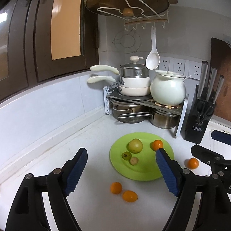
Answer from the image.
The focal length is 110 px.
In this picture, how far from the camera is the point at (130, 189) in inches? 9.8 in
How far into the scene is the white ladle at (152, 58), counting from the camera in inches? 17.0 in
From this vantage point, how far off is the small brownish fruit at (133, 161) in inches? 12.1 in
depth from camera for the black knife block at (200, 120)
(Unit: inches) 13.1 in
